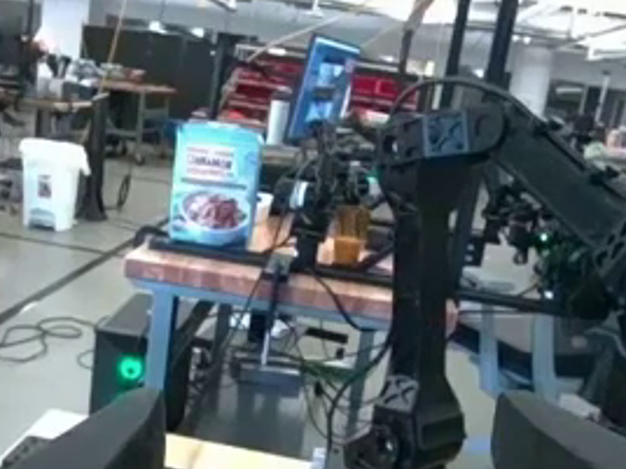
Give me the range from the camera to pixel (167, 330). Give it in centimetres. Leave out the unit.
181.4

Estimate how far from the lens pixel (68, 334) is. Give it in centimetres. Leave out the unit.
358.4

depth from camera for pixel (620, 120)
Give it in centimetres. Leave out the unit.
553.8

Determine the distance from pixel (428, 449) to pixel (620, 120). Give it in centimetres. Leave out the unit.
538.6

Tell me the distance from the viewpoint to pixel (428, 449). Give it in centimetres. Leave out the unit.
65.9

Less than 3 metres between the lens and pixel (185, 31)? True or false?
False

